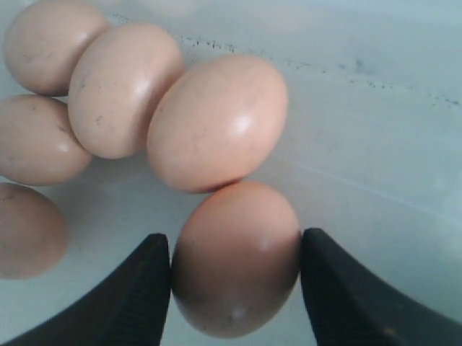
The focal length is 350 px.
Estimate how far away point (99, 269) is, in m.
0.186
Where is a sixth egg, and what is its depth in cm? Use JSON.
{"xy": [234, 260], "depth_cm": 10.1}
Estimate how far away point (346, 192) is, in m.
0.141
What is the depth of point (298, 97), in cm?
14.8
